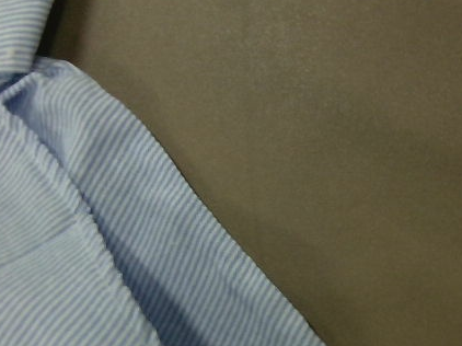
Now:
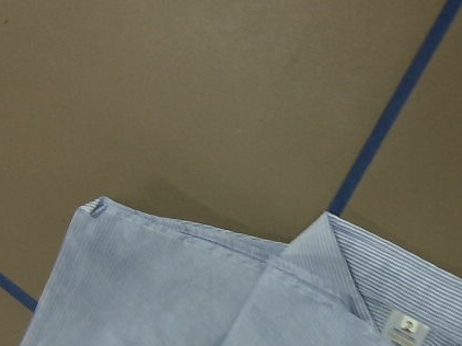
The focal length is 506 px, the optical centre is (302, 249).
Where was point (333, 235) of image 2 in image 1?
out of view
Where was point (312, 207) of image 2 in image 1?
out of view
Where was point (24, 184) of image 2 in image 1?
out of view
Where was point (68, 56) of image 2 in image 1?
out of view
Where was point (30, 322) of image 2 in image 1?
out of view
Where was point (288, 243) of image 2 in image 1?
out of view
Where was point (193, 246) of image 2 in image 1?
out of view
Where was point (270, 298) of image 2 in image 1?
out of view
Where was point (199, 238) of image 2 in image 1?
out of view
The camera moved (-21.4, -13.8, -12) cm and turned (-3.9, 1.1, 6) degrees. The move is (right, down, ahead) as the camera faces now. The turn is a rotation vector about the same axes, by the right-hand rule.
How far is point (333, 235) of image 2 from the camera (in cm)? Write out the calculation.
Match in image 1: out of view, so can't triangulate
Estimated depth ≈ 32.3 cm
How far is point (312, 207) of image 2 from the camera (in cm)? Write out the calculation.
Match in image 1: out of view, so can't triangulate
Estimated depth ≈ 34.0 cm
